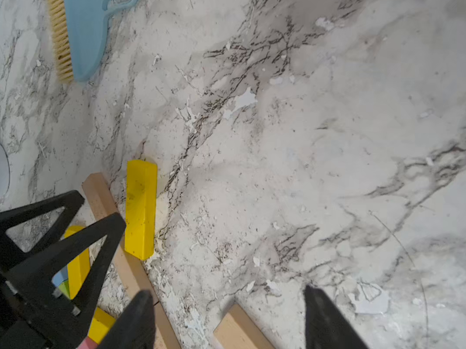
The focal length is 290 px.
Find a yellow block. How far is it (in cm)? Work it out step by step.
Position in the image: (142, 171)
Opposite edges: (138, 257), (142, 160)
Size in pixels = √((142 − 138)² + (257 − 160)²) = 97 px
True size ≈ 9.3 cm
Distance = focal length × true size / size in pixels = 290 × 9.3 / 97 = 27.8 cm
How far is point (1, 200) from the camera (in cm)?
51.7
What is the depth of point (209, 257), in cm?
26.3
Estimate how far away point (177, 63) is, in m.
0.266
